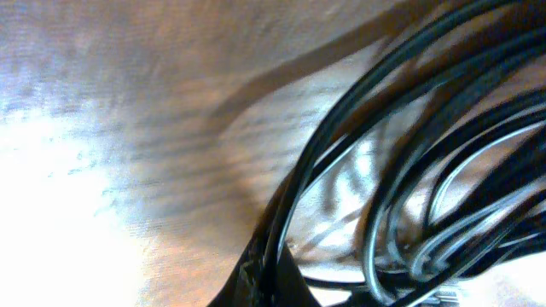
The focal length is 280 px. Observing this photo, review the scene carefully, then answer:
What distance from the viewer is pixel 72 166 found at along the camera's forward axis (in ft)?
0.205

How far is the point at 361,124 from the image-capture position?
73mm

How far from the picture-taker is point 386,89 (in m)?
0.067

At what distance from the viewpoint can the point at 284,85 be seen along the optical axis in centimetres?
6.0

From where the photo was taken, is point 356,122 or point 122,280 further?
point 122,280

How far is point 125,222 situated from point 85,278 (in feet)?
0.103

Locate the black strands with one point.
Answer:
(409, 170)

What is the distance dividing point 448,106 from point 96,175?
9.1 cm

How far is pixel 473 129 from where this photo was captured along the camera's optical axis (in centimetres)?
8.1

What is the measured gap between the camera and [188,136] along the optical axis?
2.50 inches

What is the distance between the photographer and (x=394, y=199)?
94 mm

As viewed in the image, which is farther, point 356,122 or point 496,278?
point 496,278

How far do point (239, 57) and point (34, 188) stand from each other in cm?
5.7

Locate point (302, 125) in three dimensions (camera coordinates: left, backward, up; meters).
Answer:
(-0.007, -0.068, 0.007)

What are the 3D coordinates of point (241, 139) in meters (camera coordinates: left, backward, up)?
(0.008, -0.067, 0.004)

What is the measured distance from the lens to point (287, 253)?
8.0cm

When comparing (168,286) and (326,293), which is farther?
(326,293)

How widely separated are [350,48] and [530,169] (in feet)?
0.293
